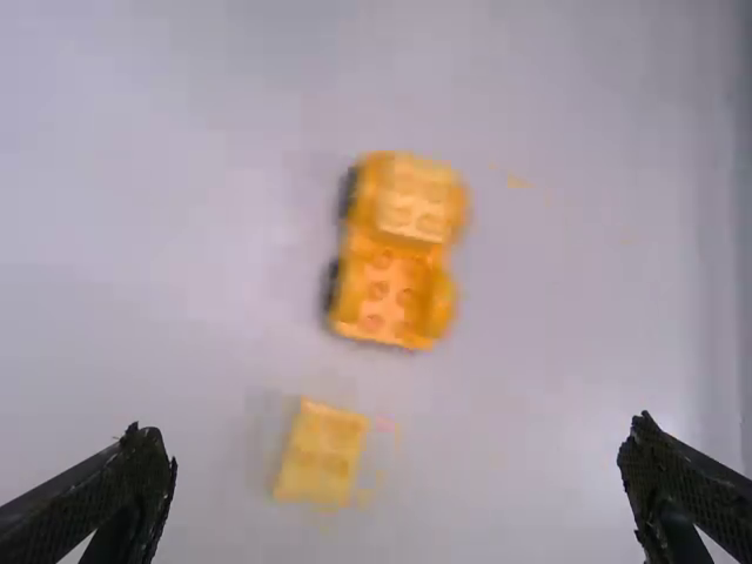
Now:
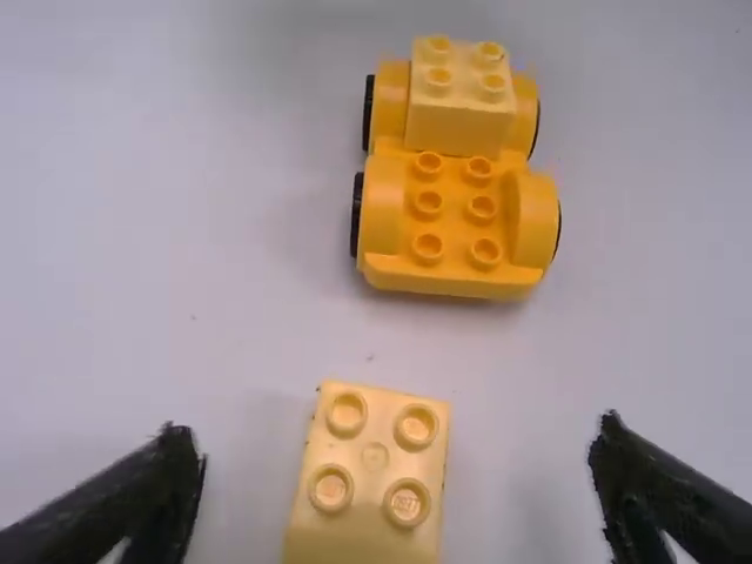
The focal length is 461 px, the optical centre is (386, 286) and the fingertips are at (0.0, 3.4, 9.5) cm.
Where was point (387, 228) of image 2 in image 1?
[351, 313]
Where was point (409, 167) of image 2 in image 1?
[371, 259]
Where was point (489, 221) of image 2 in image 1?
[413, 306]
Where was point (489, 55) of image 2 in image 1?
[437, 195]
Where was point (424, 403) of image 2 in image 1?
[353, 420]
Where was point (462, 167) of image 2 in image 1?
[405, 261]
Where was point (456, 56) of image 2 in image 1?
[416, 190]
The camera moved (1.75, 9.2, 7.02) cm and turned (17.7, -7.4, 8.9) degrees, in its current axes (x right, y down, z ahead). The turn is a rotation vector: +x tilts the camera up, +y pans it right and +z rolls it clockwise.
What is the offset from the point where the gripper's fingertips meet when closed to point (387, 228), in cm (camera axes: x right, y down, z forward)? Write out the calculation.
Match in image 1: (351, 313)
Lens distortion: small
With the camera's turn undone = (351, 313) rotated by (-17.7, 7.4, -8.9) degrees = (427, 464)
Disparity in y = 464 − 228 = 236 px
Pixels from centre = 464 − 286 = 178 px
Depth = (focal length × move down − pixels from centre × move ahead) ÷ disparity = (461 × 9.2 − 178 × 7.02) ÷ 236 = (4241.2 − 1249.56) ÷ 236 = 2991.64 ÷ 236 = 12.7 cm
Right of the camera = (x − centre x) × depth ÷ focal length = (387 − 386) × 12.7 ÷ 461 = 0.0 cm
Down from the camera = (y − centre y) × depth ÷ focal length = (228 − 286) × 12.7 ÷ 461 = -1.6 cm
From the fingertips = (right, down, depth) − fingertips = (0.0, -1.6, 12.7) − (0.0, 3.4, 9.5) = (0.0, -5.0, 3.2) cm
Would closing now pinch that exact spot? no
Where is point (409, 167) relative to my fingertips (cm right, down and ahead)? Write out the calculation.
Match in image 1: (371, 259)
Lens distortion: small
With the camera's turn undone = (371, 259) rotated by (-17.7, 7.4, -8.9) degrees = (439, 402)
Disparity in y = 402 − 167 = 235 px
Pixels from centre = 402 − 286 = 116 px
Depth = (focal length × move down − pixels from centre × move ahead) ÷ disparity = (461 × 9.2 − 116 × 7.02) ÷ 235 = (4241.2 − 814.32) ÷ 235 = 3426.88 ÷ 235 = 14.6 cm
Right of the camera = (x − centre x) × depth ÷ focal length = (409 − 386) × 14.6 ÷ 461 = 0.7 cm
Down from the camera = (y − centre y) × depth ÷ focal length = (167 − 286) × 14.6 ÷ 461 = -3.8 cm
From the fingertips = (right, down, depth) − fingertips = (0.7, -3.8, 14.6) − (0.0, 3.4, 9.5) = (0.7, -7.2, 5.1) cm
Would closing now pinch that exact spot? no
